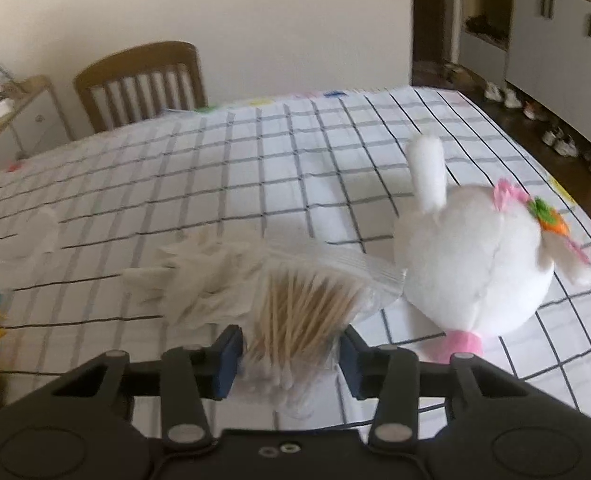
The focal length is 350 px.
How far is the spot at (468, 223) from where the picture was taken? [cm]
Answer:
16.6 cm
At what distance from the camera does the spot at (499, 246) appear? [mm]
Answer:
158 mm
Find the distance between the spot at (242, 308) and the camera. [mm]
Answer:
232 mm
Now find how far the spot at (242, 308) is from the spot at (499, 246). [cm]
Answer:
16.4 cm
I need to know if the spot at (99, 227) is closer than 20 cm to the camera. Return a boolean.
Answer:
False
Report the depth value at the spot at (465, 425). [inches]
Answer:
2.1 in
